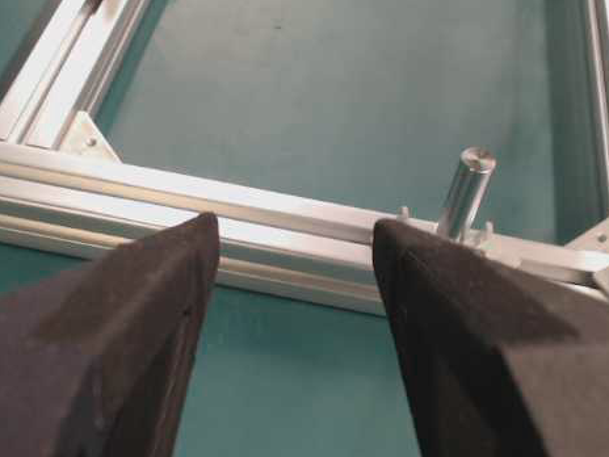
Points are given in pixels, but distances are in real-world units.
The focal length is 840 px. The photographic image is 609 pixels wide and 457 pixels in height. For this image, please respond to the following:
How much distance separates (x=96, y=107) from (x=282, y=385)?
0.542ft

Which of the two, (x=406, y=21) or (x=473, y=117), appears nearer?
(x=473, y=117)

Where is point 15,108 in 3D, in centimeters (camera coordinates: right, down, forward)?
(-12.6, -5.2, 35.7)

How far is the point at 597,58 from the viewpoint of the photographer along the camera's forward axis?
0.45 m

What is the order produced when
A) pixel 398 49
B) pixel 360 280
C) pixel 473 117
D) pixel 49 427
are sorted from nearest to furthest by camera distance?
pixel 49 427 < pixel 360 280 < pixel 473 117 < pixel 398 49

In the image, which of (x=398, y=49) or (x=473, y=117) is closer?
(x=473, y=117)

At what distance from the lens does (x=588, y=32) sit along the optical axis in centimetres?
46.8

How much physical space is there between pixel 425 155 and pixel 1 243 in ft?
0.65

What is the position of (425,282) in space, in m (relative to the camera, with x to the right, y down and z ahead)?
(0.016, 0.007, 0.113)

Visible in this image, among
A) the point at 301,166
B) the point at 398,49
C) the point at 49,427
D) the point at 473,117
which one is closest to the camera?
the point at 49,427

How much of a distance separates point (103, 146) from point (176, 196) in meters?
0.04

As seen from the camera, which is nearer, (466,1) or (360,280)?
(360,280)

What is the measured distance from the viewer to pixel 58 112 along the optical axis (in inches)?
14.21

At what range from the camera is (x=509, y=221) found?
1.252ft

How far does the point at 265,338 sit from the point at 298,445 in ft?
0.15

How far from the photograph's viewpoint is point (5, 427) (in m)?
0.07

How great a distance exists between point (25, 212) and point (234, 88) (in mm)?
132

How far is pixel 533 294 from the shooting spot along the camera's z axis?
0.10 metres

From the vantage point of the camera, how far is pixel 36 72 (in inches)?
14.71

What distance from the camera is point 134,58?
42.4 centimetres

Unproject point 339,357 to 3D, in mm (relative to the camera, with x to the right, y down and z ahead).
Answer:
(14, 50, 328)

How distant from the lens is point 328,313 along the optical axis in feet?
1.11
